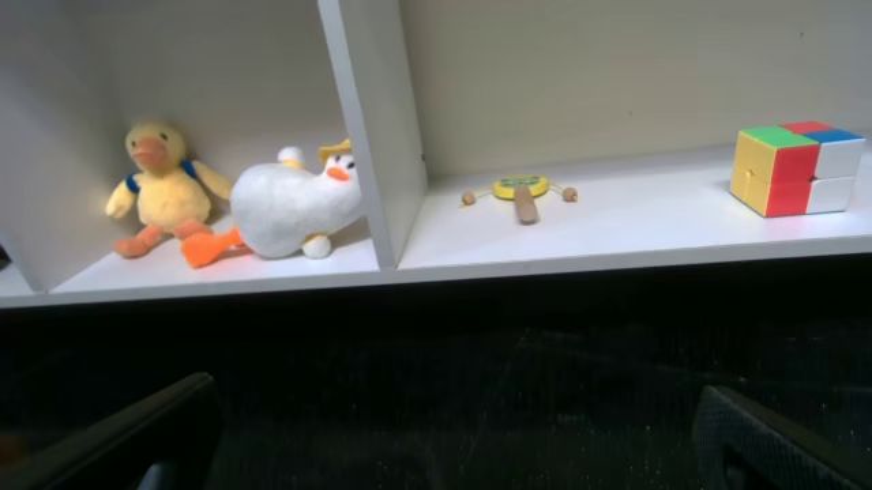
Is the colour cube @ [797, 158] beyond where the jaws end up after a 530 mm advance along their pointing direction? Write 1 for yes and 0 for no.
0
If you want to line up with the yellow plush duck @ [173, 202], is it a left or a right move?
left
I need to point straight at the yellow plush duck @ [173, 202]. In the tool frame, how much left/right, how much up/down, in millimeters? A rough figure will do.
left: 260; down: 91
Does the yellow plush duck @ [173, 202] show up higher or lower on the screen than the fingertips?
higher
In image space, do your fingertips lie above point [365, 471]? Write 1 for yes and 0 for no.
1
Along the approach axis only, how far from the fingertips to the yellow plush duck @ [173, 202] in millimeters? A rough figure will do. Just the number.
325
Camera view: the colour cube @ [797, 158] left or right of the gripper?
right
